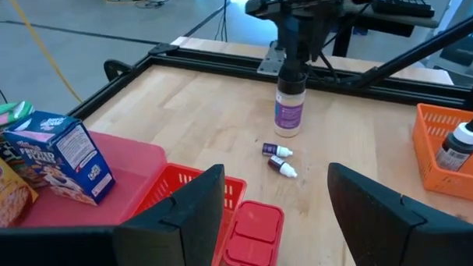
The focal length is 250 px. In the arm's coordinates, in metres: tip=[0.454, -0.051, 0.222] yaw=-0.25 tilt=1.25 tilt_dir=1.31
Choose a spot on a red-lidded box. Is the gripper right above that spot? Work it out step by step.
Red-lidded box: pixel (255, 231)
Spot straight below the gripper: below the picture
Offset right in the picture ≈ -0.002 m
Offset up in the picture ≈ 0.051 m
Picture right, in the arm's axes = (cos(yaw), sin(yaw)) = (cos(-0.25), sin(-0.25)) = (0.969, -0.247)
Picture up, in the arm's axes = (-sin(yaw), cos(yaw)) = (0.247, 0.969)
Move = offset right · picture right + offset up · picture up = -0.002 · (0.969, -0.247) + 0.051 · (0.247, 0.969) = (0.011, 0.050) m
Goal = tip + move = (0.454, -0.051) + (0.011, 0.050) = (0.465, -0.001) m
Length of the move = √(0.011² + 0.050²) = 0.051 m
Lined up (within 0.02 m)? 0.051 ≥ 0.02, so no
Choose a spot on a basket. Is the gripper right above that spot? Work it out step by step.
Basket: pixel (470, 183)
Spot straight below the gripper: below the picture
Offset right in the picture ≈ 0.282 m
Offset up in the picture ≈ 0.136 m
Picture right, in the arm's axes = (cos(yaw), sin(yaw)) = (cos(-0.25), sin(-0.25)) = (0.969, -0.247)
Picture up, in the arm's axes = (-sin(yaw), cos(yaw)) = (0.247, 0.969)
Move = offset right · picture right + offset up · picture up = 0.282 · (0.969, -0.247) + 0.136 · (0.247, 0.969) = (0.307, 0.062) m
Goal = tip + move = (0.454, -0.051) + (0.307, 0.062) = (0.761, 0.011) m
Length of the move = √(0.307² + 0.062²) = 0.313 m
Lined up (within 0.02 m)? 0.313 ≥ 0.02, so no
